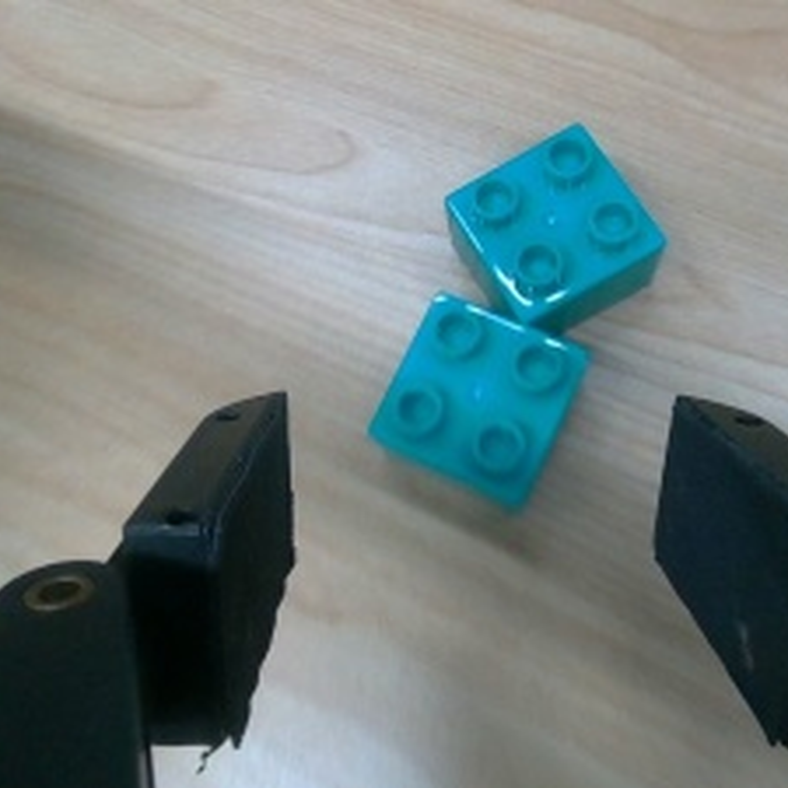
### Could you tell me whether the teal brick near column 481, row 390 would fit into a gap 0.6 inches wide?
no

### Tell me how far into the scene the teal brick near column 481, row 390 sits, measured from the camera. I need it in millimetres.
approx. 141 millimetres

